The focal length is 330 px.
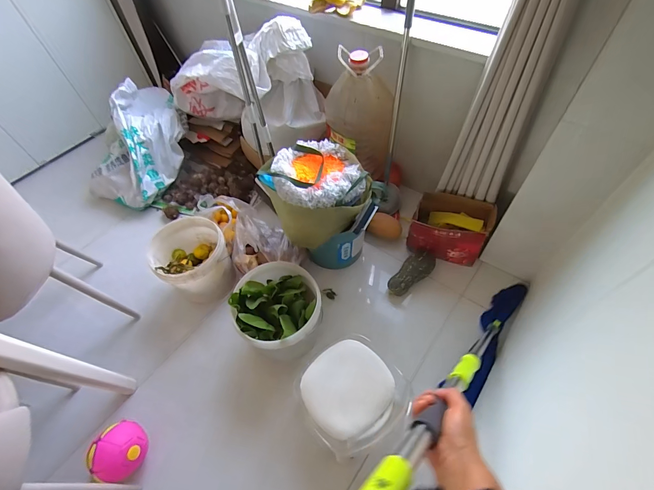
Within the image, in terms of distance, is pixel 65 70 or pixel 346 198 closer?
pixel 346 198

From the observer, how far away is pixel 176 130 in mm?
1565

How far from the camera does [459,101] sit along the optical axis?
3.976ft

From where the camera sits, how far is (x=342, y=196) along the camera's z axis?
0.966 m

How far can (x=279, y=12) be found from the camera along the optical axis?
3.952 feet

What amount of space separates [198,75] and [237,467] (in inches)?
60.12

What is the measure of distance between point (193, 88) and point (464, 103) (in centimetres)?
115.5

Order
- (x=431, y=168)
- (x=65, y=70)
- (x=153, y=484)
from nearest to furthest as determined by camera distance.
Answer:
(x=153, y=484), (x=431, y=168), (x=65, y=70)

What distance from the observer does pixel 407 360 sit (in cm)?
116.8

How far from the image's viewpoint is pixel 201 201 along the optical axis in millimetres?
1372

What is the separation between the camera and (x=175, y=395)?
112.5 cm

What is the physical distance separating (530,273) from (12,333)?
1791mm

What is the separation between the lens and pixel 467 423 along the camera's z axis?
1.320 feet

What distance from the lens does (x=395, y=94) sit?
3.889 feet

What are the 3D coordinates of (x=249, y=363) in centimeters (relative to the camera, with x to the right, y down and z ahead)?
(-27.2, 41.5, 114.5)

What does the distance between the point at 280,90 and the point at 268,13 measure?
0.258 m

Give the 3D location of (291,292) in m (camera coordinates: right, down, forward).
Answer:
(-0.116, 0.154, 1.071)

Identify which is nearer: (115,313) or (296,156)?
(296,156)

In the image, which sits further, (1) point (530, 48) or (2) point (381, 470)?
(1) point (530, 48)

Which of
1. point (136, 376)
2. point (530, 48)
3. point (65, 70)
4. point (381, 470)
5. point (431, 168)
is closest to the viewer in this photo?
point (381, 470)

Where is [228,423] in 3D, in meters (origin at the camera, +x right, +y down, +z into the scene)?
(-0.336, 0.607, 1.113)

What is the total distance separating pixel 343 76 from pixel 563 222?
84.9cm

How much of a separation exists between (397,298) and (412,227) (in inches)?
10.95
